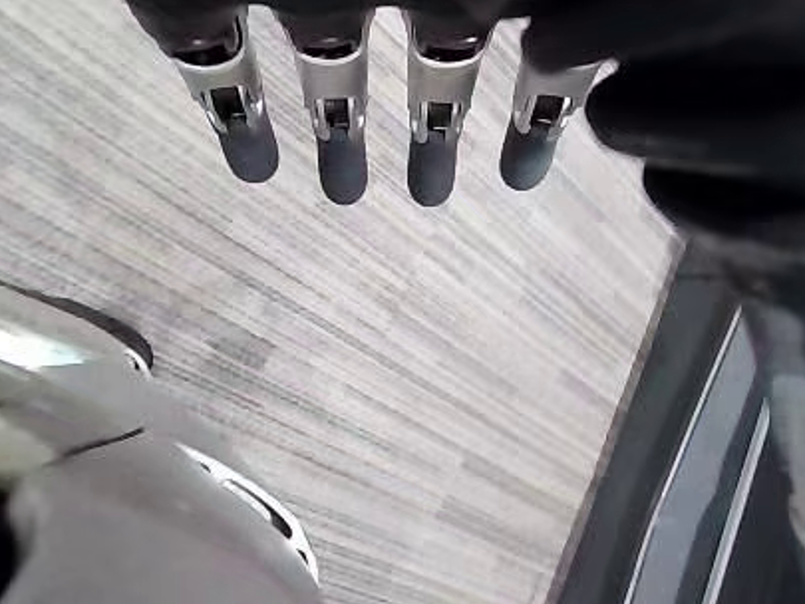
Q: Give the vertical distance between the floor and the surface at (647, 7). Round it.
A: Its height is 23 in.
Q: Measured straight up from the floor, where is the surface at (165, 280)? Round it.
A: Its height is 0 in.
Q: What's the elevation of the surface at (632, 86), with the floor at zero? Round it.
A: Its height is 23 in.
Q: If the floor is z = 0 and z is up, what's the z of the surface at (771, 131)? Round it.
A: It's 23 in up.
